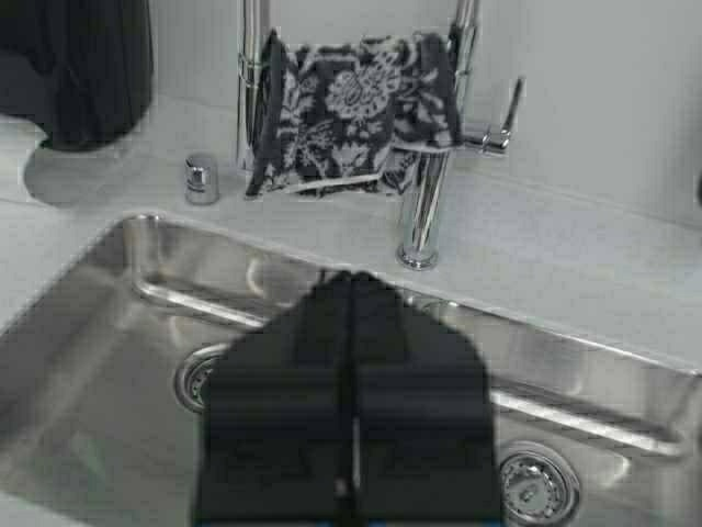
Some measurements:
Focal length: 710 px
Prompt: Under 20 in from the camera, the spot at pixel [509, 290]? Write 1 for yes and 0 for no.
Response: 0

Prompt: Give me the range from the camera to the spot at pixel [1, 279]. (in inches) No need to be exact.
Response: 28 in from the camera.

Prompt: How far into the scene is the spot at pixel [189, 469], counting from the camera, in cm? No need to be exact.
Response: Approximately 72 cm.

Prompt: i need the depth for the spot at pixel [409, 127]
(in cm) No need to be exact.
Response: The spot at pixel [409, 127] sits about 65 cm away.

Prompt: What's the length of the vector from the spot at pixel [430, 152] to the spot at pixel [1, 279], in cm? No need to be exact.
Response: About 45 cm, straight-line.

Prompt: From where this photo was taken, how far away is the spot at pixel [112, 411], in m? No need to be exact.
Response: 0.76 m, roughly.

